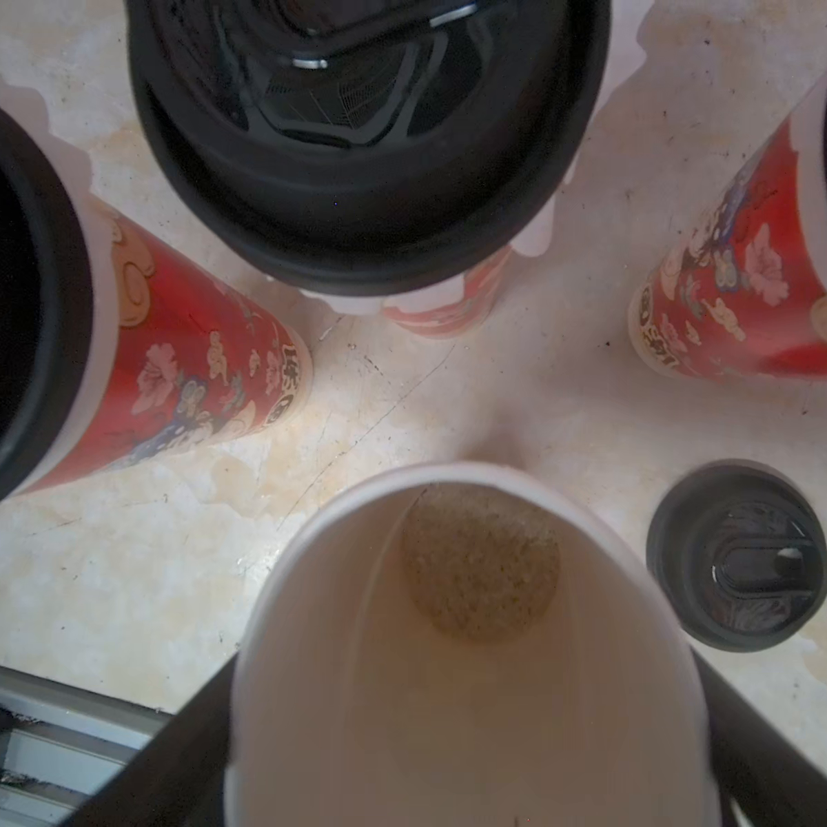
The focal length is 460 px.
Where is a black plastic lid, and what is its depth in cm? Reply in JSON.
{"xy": [367, 145], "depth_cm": 7.4}
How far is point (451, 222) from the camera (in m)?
0.084
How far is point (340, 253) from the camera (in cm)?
8.5
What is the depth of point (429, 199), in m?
0.079
